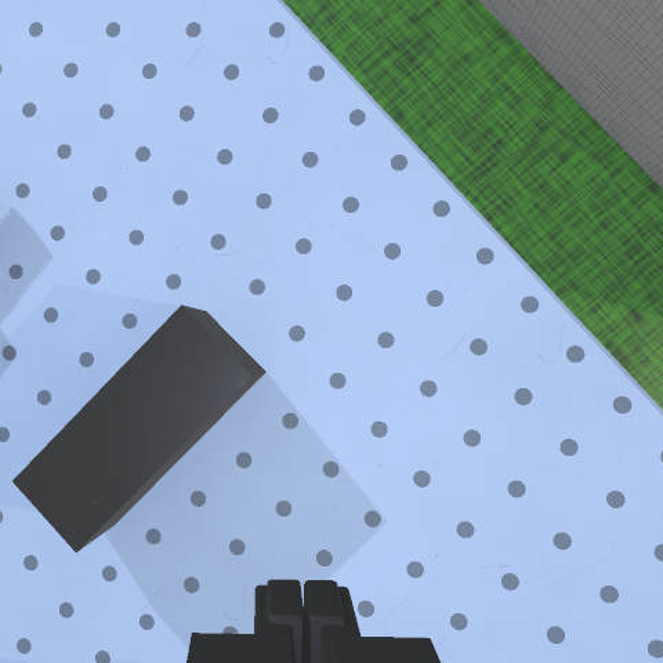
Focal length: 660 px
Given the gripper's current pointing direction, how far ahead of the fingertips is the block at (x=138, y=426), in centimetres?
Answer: 9.9 cm
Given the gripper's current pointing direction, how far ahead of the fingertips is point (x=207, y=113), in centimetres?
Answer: 15.4 cm
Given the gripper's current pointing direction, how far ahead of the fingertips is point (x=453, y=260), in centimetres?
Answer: 13.0 cm
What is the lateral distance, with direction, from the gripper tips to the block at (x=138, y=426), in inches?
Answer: left 2.1 in
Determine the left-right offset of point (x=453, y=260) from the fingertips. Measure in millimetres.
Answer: right 67 mm
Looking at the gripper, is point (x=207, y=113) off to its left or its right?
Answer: left
